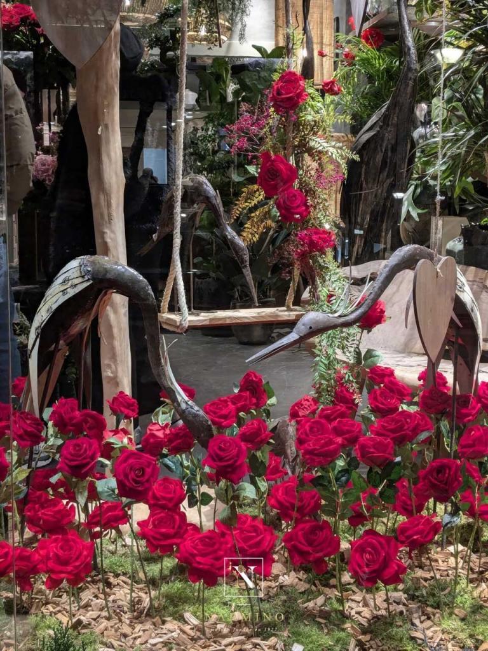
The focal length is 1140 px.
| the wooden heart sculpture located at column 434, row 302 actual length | 0.9 feet |
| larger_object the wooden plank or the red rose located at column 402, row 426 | the wooden plank |
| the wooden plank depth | 11.3 feet |
